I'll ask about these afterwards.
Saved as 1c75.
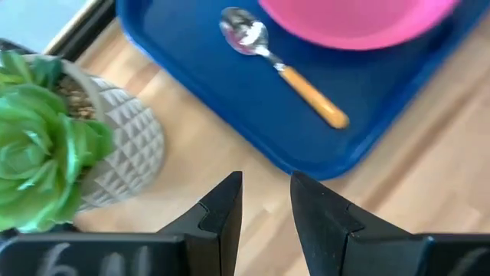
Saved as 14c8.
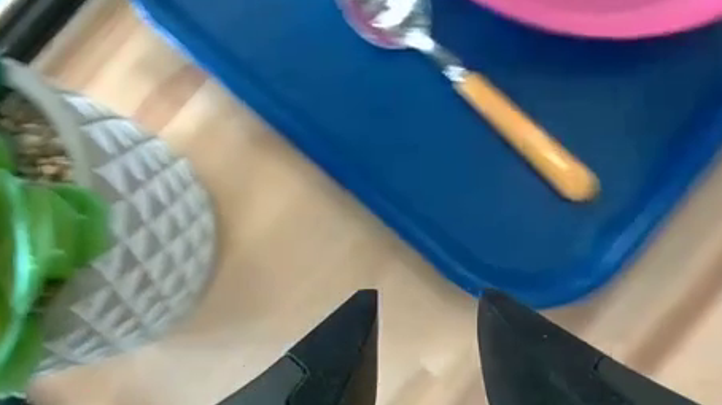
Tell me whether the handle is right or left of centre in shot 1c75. right
